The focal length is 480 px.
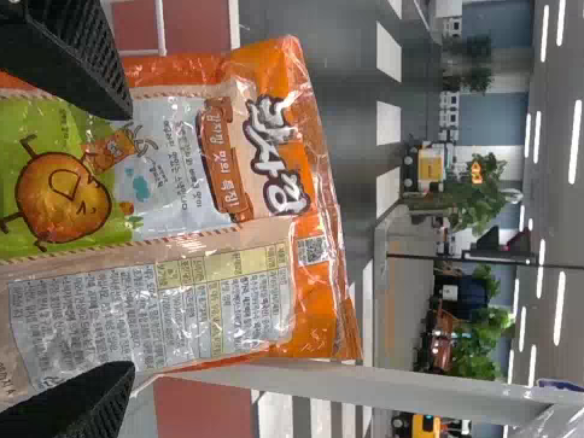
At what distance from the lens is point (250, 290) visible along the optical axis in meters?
0.214

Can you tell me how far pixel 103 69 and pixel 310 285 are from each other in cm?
13.3

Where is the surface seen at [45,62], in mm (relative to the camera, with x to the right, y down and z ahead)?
(-57, -36, 115)

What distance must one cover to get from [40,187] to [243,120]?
8.8cm

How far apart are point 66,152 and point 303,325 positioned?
0.419 feet

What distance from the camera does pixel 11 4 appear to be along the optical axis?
9.7 cm

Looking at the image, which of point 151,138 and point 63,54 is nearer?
point 63,54

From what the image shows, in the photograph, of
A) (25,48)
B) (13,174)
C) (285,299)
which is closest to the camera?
(25,48)

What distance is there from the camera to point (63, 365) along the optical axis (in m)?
0.191

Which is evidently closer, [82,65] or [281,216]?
[82,65]

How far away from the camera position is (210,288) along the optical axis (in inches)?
8.16

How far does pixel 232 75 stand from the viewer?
0.228m

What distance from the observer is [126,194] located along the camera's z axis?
19.4cm

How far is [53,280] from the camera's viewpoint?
186 millimetres

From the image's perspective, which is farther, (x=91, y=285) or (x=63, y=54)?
(x=91, y=285)

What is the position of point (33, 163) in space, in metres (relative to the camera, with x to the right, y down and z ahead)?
(-0.096, -0.021, 0.183)

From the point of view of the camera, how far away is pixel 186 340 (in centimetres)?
21.1

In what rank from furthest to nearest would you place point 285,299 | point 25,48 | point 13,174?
point 285,299
point 13,174
point 25,48

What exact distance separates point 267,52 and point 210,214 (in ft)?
0.289

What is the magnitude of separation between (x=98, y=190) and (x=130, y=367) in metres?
0.075

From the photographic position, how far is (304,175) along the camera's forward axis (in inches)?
8.86

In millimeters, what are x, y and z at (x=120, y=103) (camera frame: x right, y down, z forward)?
(-49, -33, 140)

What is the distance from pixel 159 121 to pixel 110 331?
9.0 centimetres
